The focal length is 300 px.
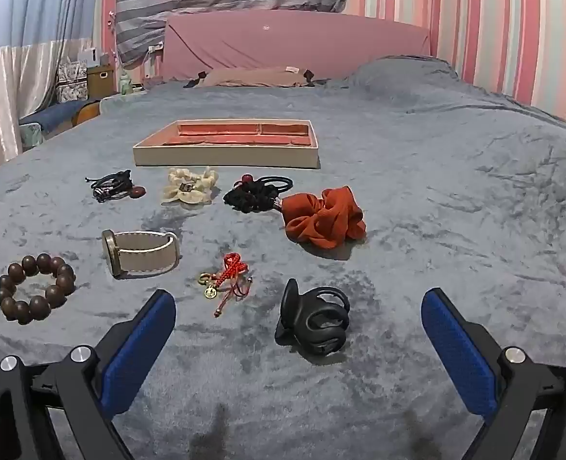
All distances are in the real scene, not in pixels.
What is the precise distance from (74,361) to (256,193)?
0.318 metres

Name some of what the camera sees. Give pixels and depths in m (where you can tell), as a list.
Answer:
- watch (141, 253): 0.240 m
- cord charm (230, 275)
- scrunchie (325, 217): 0.276 m
- tray (226, 154): 0.475 m

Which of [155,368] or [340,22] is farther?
[340,22]

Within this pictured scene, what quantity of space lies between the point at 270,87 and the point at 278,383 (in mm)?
1586

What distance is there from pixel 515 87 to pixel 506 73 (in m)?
0.106

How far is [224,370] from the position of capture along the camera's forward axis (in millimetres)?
176

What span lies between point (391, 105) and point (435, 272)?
1.027 meters

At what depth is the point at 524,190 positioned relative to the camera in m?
0.381

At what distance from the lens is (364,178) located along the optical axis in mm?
454

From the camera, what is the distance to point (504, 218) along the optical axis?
1.137 ft

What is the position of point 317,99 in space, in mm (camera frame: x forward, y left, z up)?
(1203, -145, 562)

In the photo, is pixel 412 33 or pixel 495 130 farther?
pixel 412 33

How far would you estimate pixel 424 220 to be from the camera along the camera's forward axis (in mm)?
349

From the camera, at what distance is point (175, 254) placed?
26.7 centimetres

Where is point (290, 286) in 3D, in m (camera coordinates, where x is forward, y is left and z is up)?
(0.193, -0.005, -0.037)

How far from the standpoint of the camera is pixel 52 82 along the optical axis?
150.3 cm

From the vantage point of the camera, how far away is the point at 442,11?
1.496m

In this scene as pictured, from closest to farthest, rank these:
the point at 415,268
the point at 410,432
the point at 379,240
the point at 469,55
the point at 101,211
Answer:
the point at 410,432 → the point at 415,268 → the point at 379,240 → the point at 101,211 → the point at 469,55
